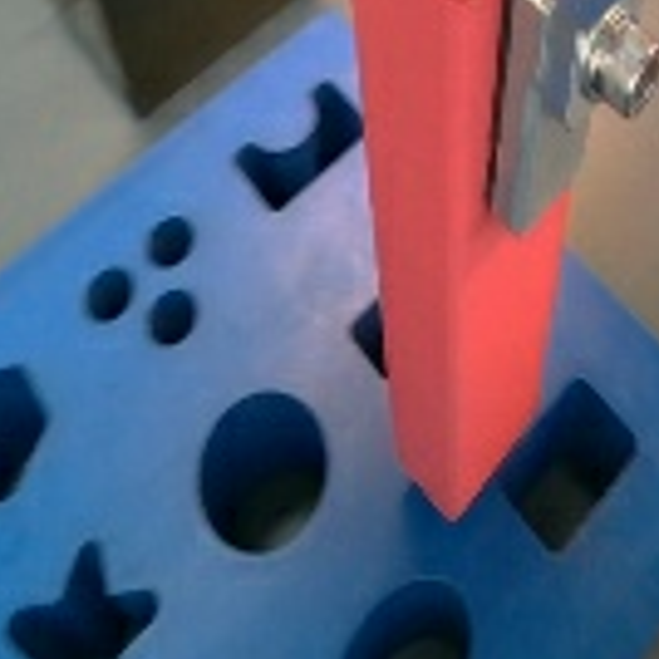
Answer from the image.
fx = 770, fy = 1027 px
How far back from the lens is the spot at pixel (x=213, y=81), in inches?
15.9
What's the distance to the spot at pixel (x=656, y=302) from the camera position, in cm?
31.7
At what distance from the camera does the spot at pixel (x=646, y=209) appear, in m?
0.337
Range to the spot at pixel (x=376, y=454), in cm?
25.3
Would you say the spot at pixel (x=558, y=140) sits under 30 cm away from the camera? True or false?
True.
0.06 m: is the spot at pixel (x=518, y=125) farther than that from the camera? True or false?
True.
